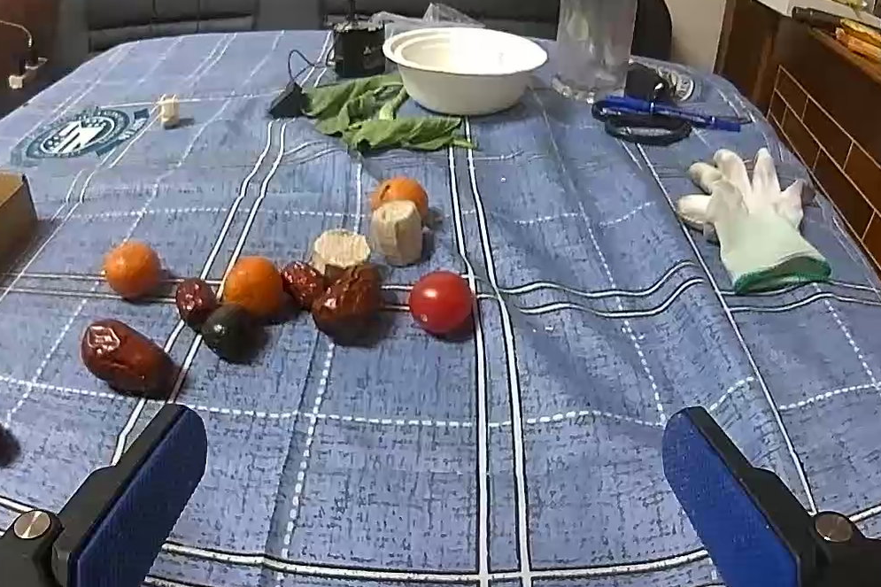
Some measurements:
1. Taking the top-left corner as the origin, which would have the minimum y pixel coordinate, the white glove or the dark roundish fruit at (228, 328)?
the white glove
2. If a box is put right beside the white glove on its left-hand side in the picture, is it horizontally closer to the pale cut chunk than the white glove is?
yes
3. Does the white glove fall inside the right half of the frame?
yes
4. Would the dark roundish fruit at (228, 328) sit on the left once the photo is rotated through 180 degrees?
no
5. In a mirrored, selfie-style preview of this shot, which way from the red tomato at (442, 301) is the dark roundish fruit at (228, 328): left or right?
right
